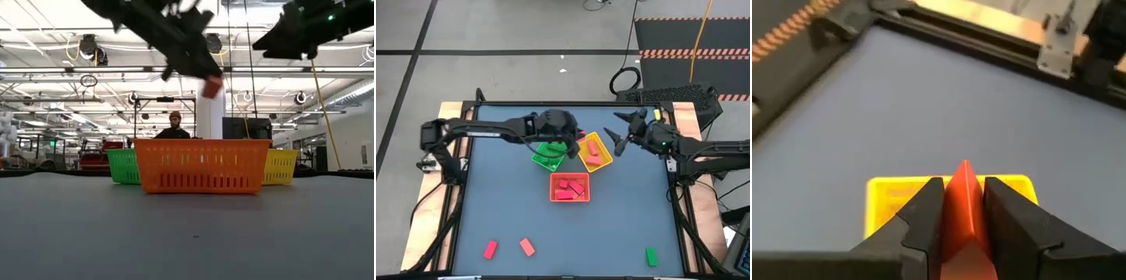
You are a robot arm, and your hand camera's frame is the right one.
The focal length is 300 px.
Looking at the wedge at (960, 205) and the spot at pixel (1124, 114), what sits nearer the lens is the wedge at (960, 205).
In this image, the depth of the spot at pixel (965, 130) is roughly 15 in.
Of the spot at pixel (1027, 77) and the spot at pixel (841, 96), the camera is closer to the spot at pixel (841, 96).
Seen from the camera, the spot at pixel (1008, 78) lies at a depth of 18 in.
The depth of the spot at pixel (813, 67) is 16 in.
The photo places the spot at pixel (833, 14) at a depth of 18 in.
